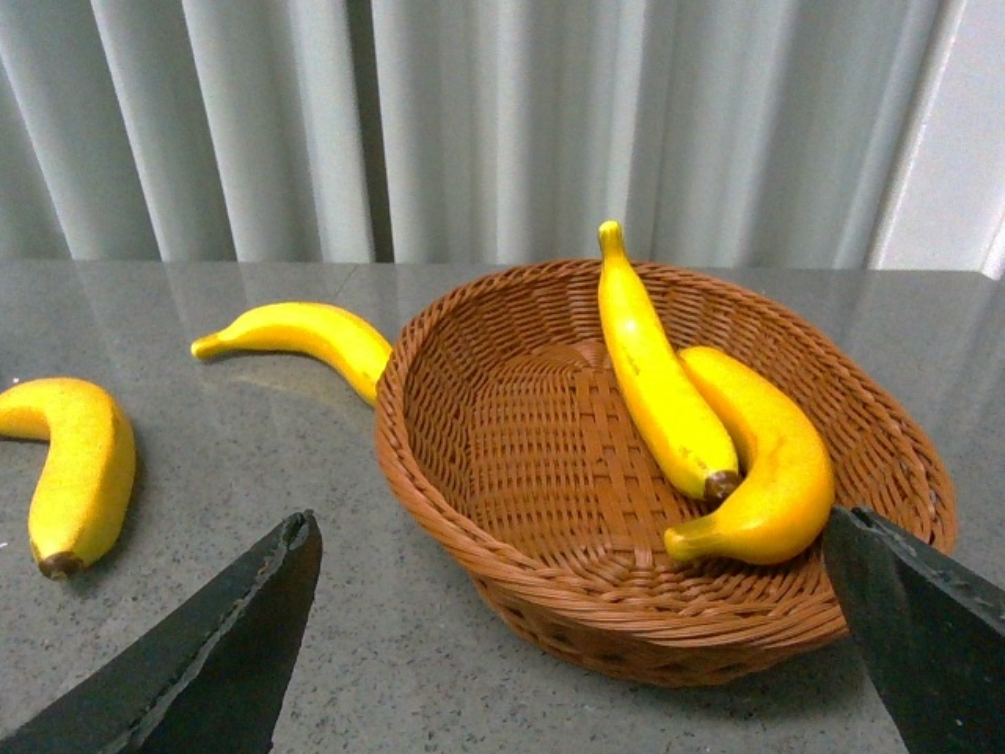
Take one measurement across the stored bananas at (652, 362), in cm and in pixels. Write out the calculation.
Physical size ≈ 3.7 cm
Opposite edges: (617, 381), (675, 351)
Size in pixels = √((675 − 617)² + (381 − 351)²) = 65 px
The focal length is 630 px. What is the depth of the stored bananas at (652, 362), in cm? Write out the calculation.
Depth = focal length × physical size / size in pixels = 630 × 3.7 / 65 = 35.9 cm
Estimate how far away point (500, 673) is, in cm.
25.1
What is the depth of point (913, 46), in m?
0.571
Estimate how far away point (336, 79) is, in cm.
59.1
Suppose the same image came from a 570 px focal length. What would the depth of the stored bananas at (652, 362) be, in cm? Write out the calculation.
Depth = focal length × physical size / size in pixels = 570 × 3.7 / 65 = 32.4 cm
